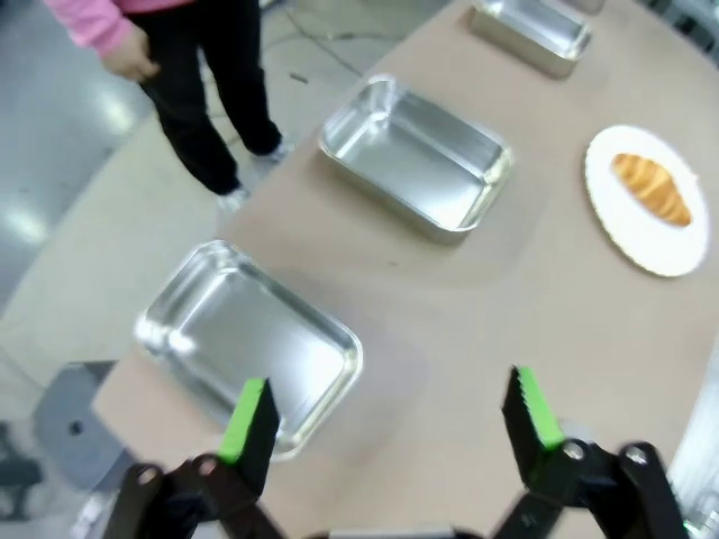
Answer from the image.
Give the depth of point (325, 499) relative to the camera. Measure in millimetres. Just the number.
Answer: 351
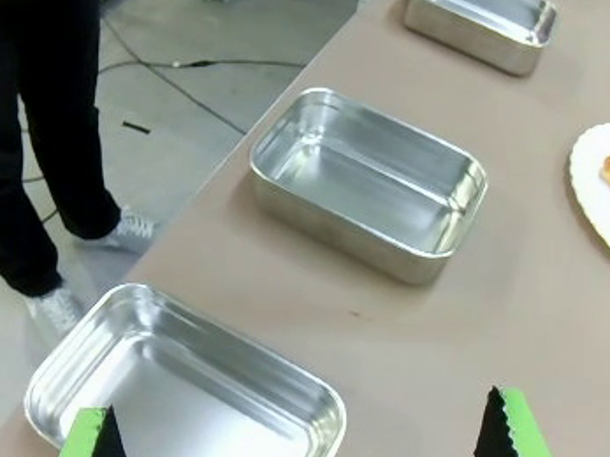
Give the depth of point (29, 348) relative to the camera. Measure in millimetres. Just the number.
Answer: 1304
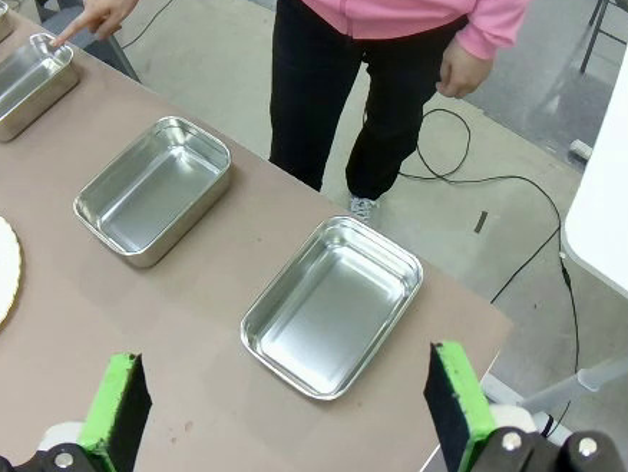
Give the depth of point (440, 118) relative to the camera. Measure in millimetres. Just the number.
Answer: 1779
